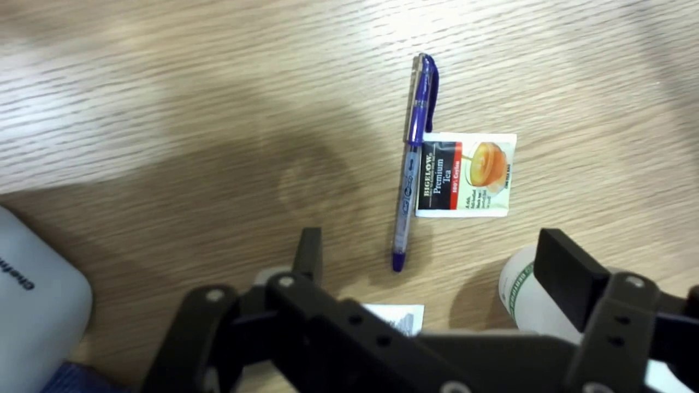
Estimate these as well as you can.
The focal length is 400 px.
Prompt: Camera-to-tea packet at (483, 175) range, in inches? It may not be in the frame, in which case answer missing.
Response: around 10.5 in

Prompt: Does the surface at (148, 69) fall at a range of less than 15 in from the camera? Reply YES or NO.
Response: YES

